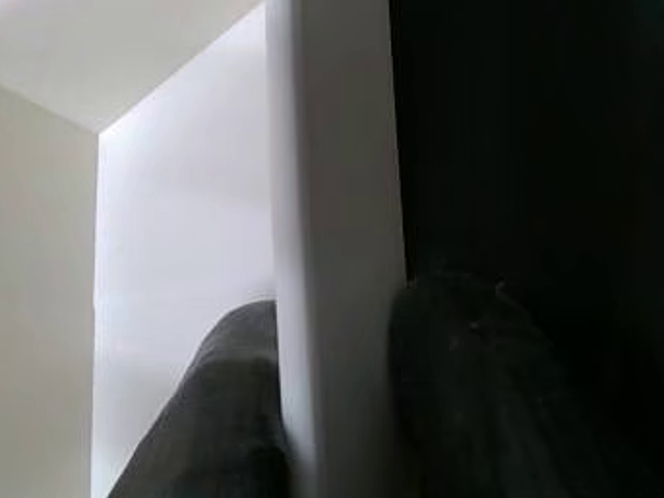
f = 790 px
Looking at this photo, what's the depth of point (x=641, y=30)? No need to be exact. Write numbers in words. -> Ten centimetres
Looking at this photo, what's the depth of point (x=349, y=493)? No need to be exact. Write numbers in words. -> Seven centimetres
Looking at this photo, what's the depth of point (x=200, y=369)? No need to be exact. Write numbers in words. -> Eight centimetres
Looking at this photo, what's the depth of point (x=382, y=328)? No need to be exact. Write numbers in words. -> Nine centimetres
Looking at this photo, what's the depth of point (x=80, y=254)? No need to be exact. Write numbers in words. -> Fourteen centimetres
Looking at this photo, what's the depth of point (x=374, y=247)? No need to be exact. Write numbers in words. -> Nine centimetres
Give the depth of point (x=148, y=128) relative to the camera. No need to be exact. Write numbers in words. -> Fifteen centimetres
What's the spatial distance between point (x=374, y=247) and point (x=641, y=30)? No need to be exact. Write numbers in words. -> Five centimetres
